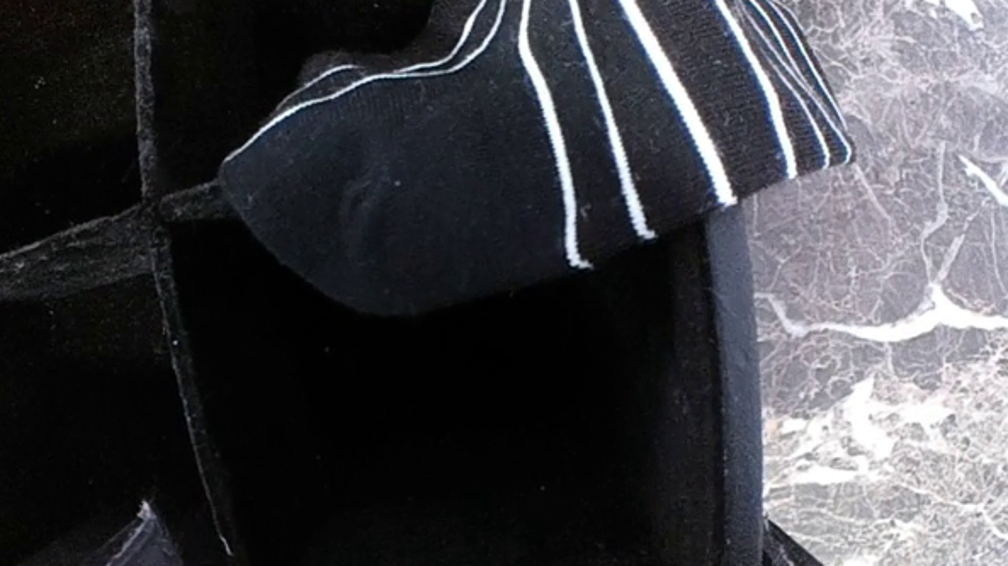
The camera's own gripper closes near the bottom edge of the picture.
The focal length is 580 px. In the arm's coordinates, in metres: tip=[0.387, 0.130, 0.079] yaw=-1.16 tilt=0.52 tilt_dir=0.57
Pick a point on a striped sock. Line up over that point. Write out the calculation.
Striped sock: at (587, 99)
Going straight down, the gripper lands at: (478, 462)
Offset right in the picture ≈ 0.017 m
Offset up in the picture ≈ 0.062 m
Picture right, in the arm's axes = (cos(yaw), sin(yaw)) = (cos(-1.16), sin(-1.16)) = (0.399, -0.917)
Picture up, in the arm's axes = (-sin(yaw), cos(yaw)) = (0.917, 0.399)
Move = offset right × picture right + offset up × picture up = 0.017 × (0.399, -0.917) + 0.062 × (0.917, 0.399) = (0.064, 0.009) m
Target = tip + move = (0.387, 0.130) + (0.064, 0.009) = (0.451, 0.139) m
Length of the move = √(0.064² + 0.009²) = 0.065 m
Already lined up (within 0.02 m)? 0.065 ≥ 0.02, so no
